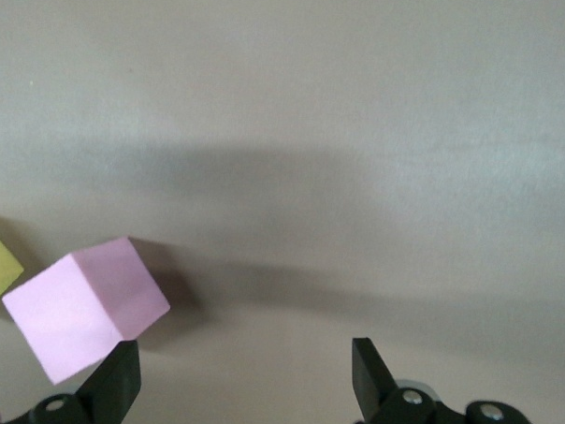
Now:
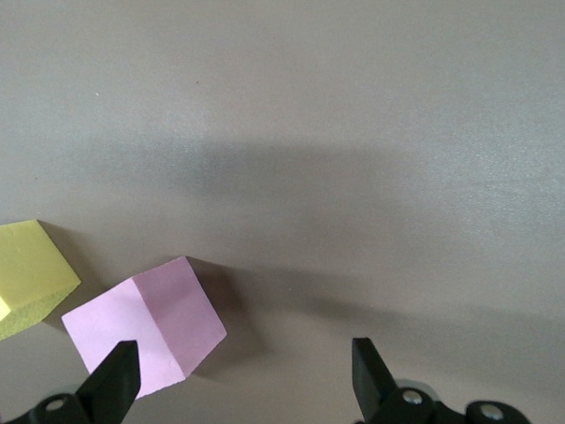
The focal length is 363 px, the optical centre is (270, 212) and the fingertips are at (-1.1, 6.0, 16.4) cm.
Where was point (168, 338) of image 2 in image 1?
[109, 310]
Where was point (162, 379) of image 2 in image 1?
[104, 348]
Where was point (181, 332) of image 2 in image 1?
[122, 305]
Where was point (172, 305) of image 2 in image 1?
[113, 281]
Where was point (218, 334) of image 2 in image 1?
[161, 308]
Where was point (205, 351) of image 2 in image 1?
[147, 322]
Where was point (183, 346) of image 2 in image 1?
[125, 317]
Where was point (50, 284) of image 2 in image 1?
out of view
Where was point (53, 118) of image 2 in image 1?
out of view
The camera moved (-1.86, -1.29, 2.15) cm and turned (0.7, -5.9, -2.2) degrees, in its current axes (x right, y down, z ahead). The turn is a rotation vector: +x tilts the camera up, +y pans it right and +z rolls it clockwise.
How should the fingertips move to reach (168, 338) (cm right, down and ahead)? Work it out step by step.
In image 1: (109, 310)
Lens distortion: small
Without the rotation = (109, 310) rotated by (-0.7, 5.9, 2.2) degrees = (148, 305)
Parallax in y = 305 - 338 = -33 px
Pixels from centre = 305 - 212 = 93 px
Depth = (focal length · move down - pixels from centre · move ahead) / parallax = (363 · (-1.29) - 93 · 2.15) / (-33) = (-468.27 - 199.95) / (-33) = -668.22 / (-33) = 20.2 cm
Right of the camera = (x - centre x) · depth / focal length = (168 - 270) · 20.2 / 363 = -5.7 cm
Down from the camera = (y - centre y) · depth / focal length = (338 - 212) · 20.2 / 363 = 7.0 cm
Offset = (right, down, depth) - fingertips = (-5.7, 7.0, 20.2) - (-1.1, 6.0, 16.4) = (-4.6, 1.0, 3.8) cm
Is that point where the fingertips would close? no
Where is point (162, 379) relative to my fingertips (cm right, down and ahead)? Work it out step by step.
In image 1: (104, 348)
Lens distortion: small
Without the rotation = (104, 348) rotated by (-0.7, 5.9, 2.2) degrees = (142, 342)
Parallax in y = 342 - 379 = -37 px
Pixels from centre = 342 - 212 = 130 px
Depth = (focal length · move down - pixels from centre · move ahead) / parallax = (363 · (-1.29) - 130 · 2.15) / (-37) = (-468.27 - 279.5) / (-37) = -747.77 / (-37) = 20.2 cm
Right of the camera = (x - centre x) · depth / focal length = (162 - 270) · 20.2 / 363 = -6.0 cm
Down from the camera = (y - centre y) · depth / focal length = (379 - 212) · 20.2 / 363 = 9.3 cm
Offset = (right, down, depth) - fingertips = (-6.0, 9.3, 20.2) - (-1.1, 6.0, 16.4) = (-4.9, 3.3, 3.8) cm
Is that point where the fingertips would close? no
